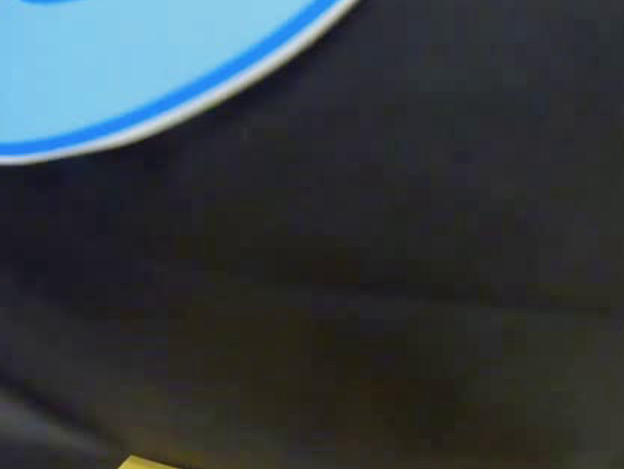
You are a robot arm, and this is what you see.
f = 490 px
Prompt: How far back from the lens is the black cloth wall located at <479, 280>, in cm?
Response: About 17 centimetres.

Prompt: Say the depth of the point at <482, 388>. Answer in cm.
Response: About 20 centimetres.

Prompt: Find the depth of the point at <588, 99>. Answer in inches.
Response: About 5 inches.

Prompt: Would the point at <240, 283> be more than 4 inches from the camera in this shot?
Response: Yep.

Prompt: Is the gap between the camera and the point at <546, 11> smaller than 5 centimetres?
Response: Nope.

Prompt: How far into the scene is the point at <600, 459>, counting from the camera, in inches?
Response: About 8 inches.

